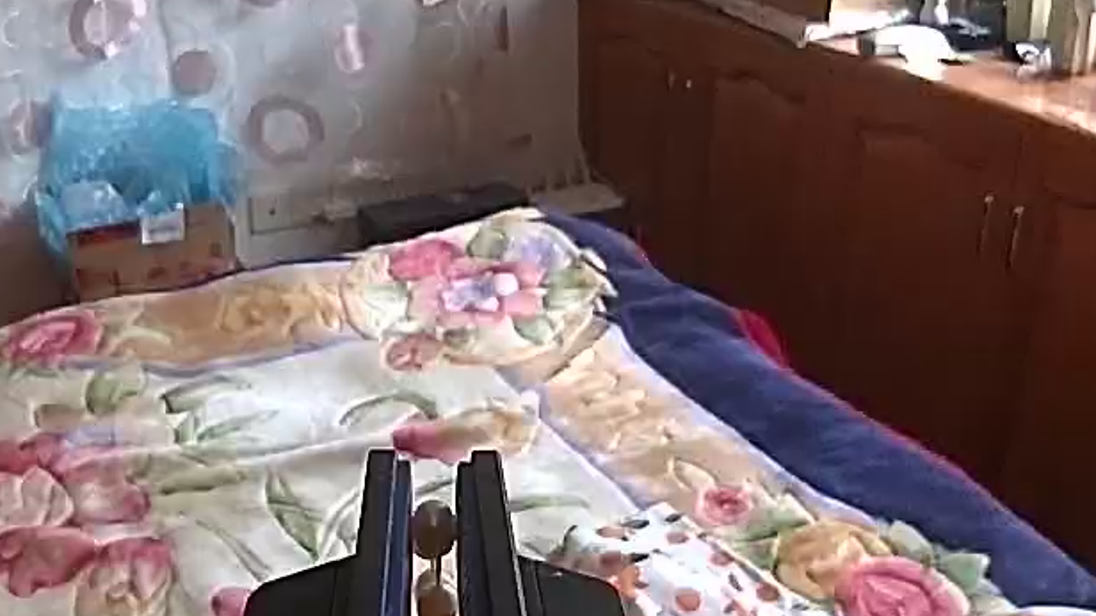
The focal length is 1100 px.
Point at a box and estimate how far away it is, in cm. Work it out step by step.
Location: (184, 243)
Edges: (70, 270), (235, 235)
Size in pixels = sqrt((235 - 70)**2 + (270 - 235)**2) = 169 px
Physical size ~ 29.8 cm
Distance = focal length * physical size / size in pixels = 1100 * 29.8 / 169 = 194.0 cm
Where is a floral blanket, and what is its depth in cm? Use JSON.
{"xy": [45, 515], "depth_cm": 101.4}
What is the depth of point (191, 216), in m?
1.909
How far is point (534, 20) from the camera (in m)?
2.290
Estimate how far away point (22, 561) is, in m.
0.939
